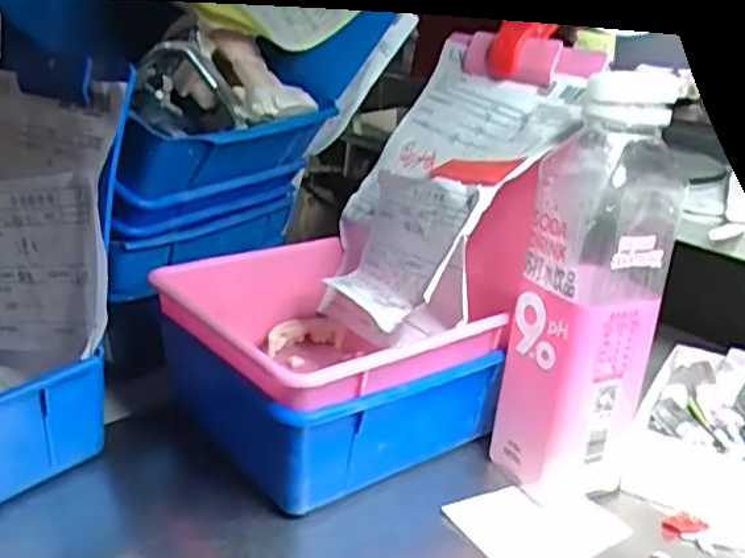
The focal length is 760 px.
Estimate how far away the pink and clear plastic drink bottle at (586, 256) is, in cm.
38.0
